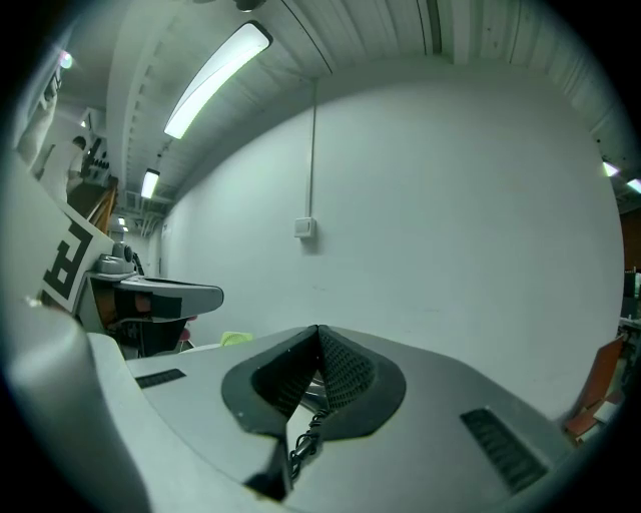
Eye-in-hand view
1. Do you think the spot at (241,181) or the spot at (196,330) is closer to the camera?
the spot at (241,181)
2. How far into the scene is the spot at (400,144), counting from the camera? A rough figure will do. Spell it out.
twenty inches
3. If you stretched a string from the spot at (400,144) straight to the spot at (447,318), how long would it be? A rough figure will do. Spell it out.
twenty-eight inches
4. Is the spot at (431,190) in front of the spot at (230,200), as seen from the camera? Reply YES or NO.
YES
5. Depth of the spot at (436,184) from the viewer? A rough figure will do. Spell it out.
eighteen inches
